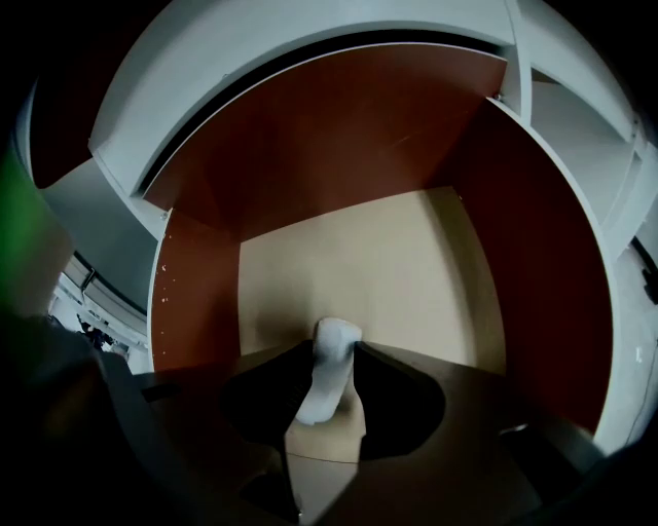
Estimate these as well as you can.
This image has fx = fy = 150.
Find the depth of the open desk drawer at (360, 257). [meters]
0.175 m
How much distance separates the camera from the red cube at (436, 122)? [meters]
I can't answer that: there isn't a red cube in the photo.
